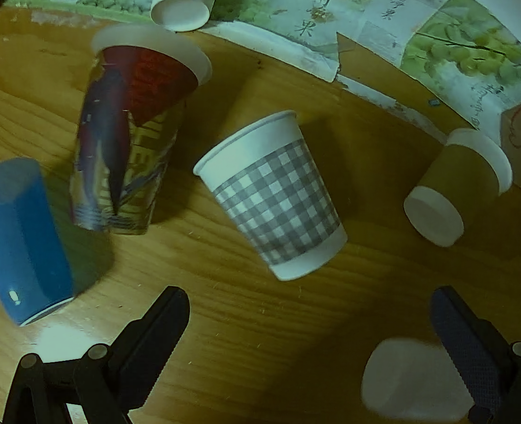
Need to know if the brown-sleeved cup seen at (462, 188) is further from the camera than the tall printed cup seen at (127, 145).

yes

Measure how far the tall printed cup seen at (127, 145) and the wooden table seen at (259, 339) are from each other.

approx. 15.2 cm

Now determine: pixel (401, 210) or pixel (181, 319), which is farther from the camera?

pixel (401, 210)

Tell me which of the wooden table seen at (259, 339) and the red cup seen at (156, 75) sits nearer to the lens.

the red cup

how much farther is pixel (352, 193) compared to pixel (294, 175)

approx. 6.8 cm

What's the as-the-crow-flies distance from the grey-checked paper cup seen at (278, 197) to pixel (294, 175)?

approx. 1.4 cm

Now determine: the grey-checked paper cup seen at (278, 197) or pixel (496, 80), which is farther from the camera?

pixel (496, 80)

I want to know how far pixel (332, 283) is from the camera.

approx. 20.5 cm

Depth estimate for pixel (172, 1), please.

approx. 17.8 cm

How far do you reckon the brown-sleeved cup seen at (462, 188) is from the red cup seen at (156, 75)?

approx. 21.2 cm

